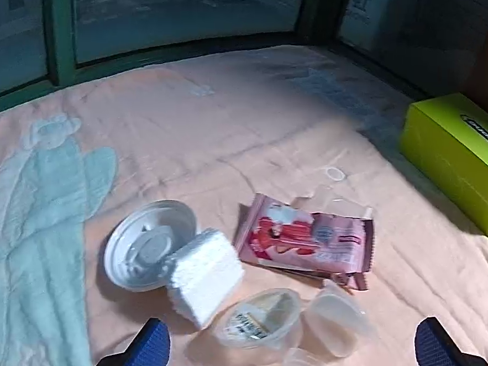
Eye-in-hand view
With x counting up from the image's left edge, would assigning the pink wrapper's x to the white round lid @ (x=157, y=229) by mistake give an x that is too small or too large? too large
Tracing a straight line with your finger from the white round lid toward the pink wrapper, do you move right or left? right
